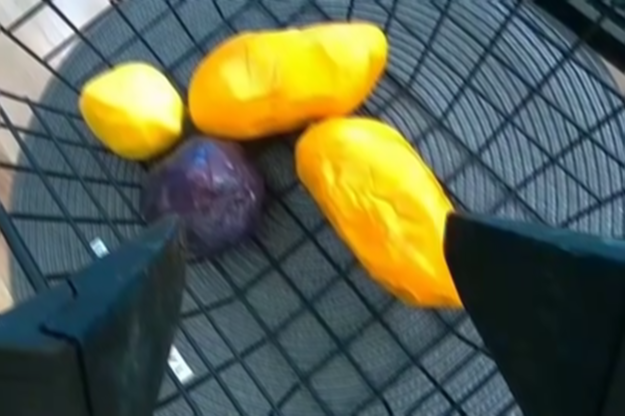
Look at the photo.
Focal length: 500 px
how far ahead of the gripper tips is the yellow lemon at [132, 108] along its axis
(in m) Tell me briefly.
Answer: Something like 0.175 metres.
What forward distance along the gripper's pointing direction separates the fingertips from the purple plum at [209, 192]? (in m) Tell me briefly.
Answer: 0.129 metres forward.
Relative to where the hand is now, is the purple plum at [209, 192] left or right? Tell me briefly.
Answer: It's left for the purple plum at [209, 192].
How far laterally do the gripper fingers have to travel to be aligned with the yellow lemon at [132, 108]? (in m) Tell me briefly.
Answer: 0.090 metres to the left or so.
